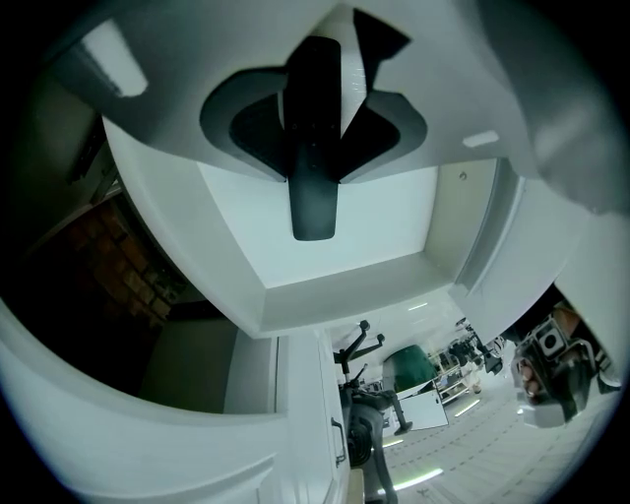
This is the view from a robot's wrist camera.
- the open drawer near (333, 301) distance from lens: 0.147 meters
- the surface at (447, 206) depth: 0.113 meters
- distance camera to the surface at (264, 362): 0.134 meters
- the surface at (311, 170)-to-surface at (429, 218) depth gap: 0.037 meters
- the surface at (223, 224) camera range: 0.120 meters
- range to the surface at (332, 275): 0.173 meters
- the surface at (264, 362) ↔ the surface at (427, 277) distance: 0.199 meters
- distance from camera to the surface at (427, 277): 0.138 meters
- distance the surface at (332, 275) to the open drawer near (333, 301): 0.035 meters
